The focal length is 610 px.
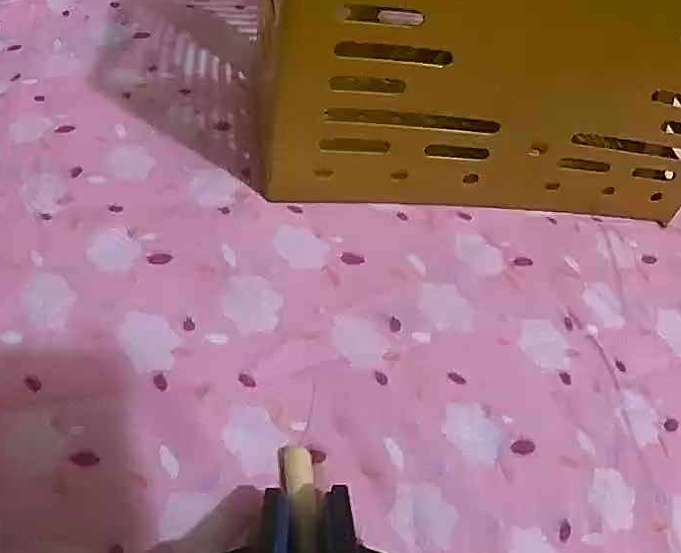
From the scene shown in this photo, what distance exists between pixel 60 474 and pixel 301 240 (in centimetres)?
8.9

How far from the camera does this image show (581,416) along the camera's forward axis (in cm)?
14.9

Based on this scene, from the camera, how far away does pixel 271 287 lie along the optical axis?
6.19 inches

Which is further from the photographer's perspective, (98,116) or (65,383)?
(98,116)

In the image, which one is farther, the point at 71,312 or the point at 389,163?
the point at 389,163

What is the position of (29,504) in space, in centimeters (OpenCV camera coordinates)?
(-6.8, 4.8, 11.4)

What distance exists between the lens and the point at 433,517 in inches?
5.00

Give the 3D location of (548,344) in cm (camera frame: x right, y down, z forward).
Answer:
(5.7, 1.7, 16.1)

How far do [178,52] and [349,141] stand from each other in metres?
0.10

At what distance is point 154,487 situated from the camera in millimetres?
121

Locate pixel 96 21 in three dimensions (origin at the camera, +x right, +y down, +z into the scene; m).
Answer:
(-0.099, -0.110, 0.225)

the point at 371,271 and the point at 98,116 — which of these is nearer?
the point at 371,271

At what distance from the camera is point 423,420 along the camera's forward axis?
14.1 centimetres

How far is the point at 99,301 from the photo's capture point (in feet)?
0.48

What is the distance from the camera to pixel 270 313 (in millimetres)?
152

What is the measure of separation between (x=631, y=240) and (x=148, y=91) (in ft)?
0.57

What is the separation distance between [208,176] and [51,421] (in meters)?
0.09

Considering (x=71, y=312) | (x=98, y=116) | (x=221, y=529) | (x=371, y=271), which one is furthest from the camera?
(x=98, y=116)

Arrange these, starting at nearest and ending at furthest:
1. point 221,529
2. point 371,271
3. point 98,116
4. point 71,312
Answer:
point 221,529
point 71,312
point 371,271
point 98,116

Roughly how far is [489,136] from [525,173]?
2.1 cm

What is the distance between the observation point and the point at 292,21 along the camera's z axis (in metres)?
0.13

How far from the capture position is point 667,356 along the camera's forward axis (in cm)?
16.6

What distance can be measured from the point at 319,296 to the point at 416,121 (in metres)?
0.05
